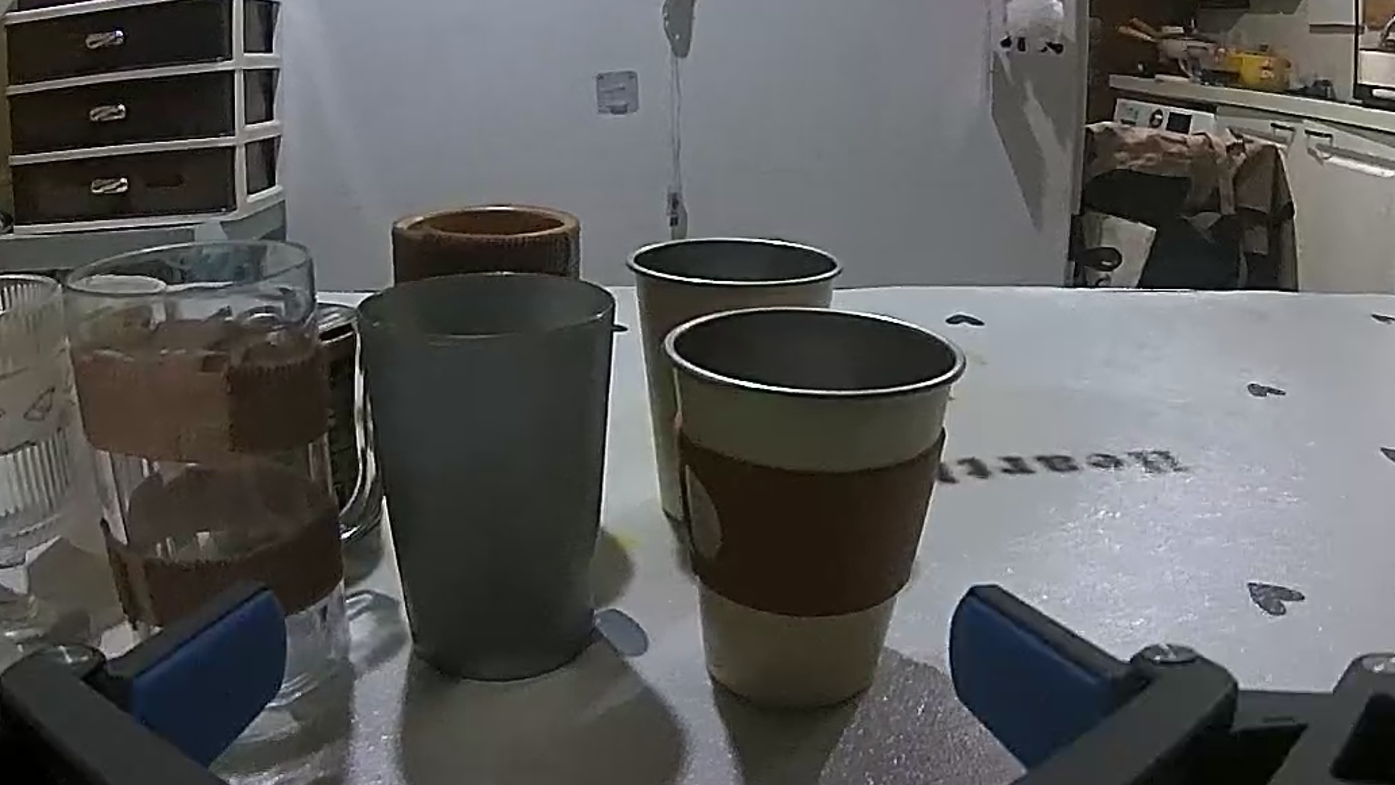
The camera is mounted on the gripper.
Operator: Estimate the physical length of the dark grey tumbler from the picture. [centimetres] Just the number.
Robot: 12.6
Operator: Would you say the dark grey tumbler is wider than 3 cm? Write 1 for yes and 0 for no.
Robot: 1
Operator: Next, the distance between the brown sleeve at (806,503) and the brown cup at (488,241). [centimetres] Just the number.
Robot: 15.4
Operator: What is the Euclidean distance between the white table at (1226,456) and the dark grey tumbler at (494,469)? [centimetres] Just the number.
Robot: 38.1
